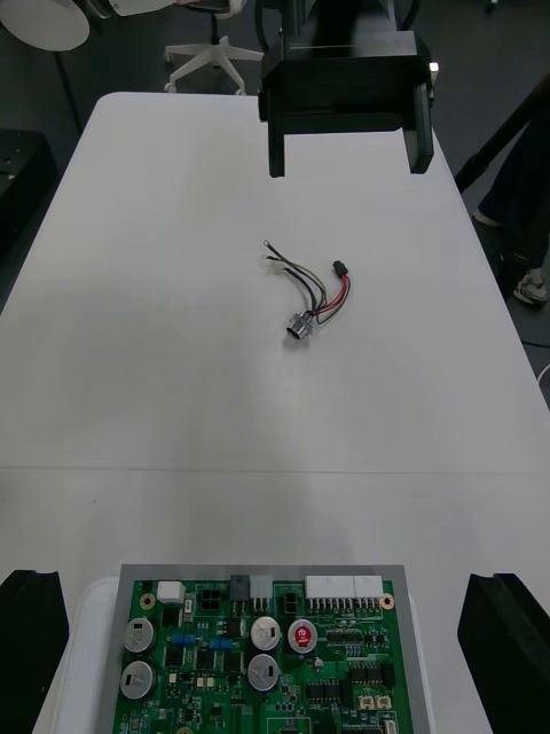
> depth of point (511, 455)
51.6 centimeters
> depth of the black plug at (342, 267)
67.4 centimeters
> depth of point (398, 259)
70.4 centimeters
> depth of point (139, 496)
47.4 centimeters
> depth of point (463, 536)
46.0 centimeters
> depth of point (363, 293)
66.0 centimeters
